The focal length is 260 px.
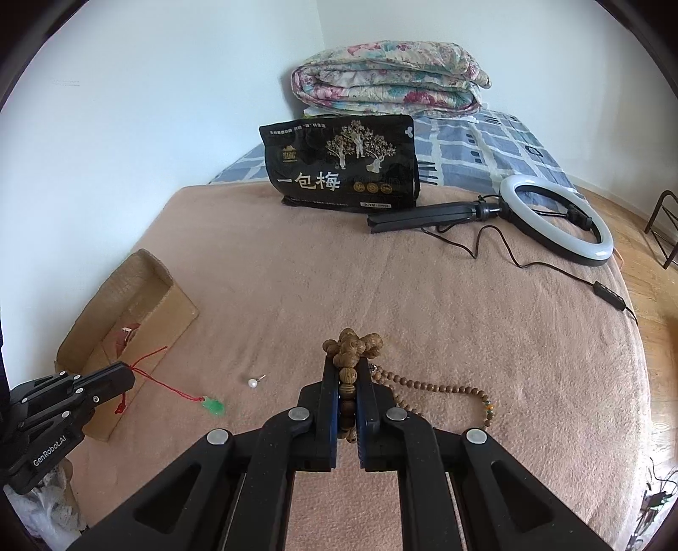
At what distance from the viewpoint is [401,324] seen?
259 millimetres

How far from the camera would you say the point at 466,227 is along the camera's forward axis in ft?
1.11

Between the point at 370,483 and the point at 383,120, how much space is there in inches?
14.96

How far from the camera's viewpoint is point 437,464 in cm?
5.2

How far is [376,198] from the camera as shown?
0.35 metres

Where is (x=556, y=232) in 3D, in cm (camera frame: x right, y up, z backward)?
(30.9, 9.0, -27.2)

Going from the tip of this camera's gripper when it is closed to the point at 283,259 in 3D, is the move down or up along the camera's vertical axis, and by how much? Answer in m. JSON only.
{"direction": "up", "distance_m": 0.083}

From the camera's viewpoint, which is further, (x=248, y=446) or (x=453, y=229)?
(x=453, y=229)

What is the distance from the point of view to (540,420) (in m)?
0.17

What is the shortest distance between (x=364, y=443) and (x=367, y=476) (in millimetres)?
148

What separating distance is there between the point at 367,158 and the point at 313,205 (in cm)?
13.2

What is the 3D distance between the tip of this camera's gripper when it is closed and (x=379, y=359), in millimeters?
118

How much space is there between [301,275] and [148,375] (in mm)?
241

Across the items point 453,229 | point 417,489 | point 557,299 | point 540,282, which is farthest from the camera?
point 453,229

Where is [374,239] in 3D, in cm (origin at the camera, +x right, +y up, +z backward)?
(4.5, 7.3, -34.3)

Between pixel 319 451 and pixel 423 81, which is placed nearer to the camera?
pixel 319 451

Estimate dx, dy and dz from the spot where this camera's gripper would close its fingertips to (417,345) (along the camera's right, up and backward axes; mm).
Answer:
(73, -13, -112)

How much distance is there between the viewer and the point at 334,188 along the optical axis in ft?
1.17

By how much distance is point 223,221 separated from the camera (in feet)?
1.41

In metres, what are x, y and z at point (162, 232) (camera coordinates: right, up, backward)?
(-0.386, 0.133, -0.453)

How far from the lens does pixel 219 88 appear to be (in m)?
0.53

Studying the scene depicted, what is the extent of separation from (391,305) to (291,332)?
110 millimetres

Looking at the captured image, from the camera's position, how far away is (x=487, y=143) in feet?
1.88

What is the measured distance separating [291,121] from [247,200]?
0.20 meters

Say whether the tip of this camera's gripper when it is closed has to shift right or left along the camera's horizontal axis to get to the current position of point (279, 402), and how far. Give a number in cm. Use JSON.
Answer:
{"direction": "left", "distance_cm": 5.8}

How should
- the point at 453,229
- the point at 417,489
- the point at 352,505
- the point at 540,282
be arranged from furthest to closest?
the point at 453,229
the point at 540,282
the point at 352,505
the point at 417,489

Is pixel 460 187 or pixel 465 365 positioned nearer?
pixel 465 365
